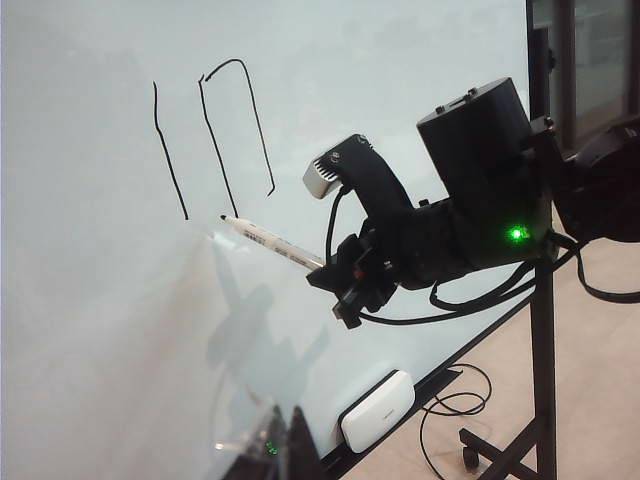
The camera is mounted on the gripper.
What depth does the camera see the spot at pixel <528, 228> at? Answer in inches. Depth: 10.7 inches.
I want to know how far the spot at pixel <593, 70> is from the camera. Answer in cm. Roughly 350.1 centimeters.
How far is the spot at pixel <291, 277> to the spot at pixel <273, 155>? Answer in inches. 5.7 inches or so.
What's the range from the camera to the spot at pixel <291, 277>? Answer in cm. I'd estimate 53.7 centimeters.
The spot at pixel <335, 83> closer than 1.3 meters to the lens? yes
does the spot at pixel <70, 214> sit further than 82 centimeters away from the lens no
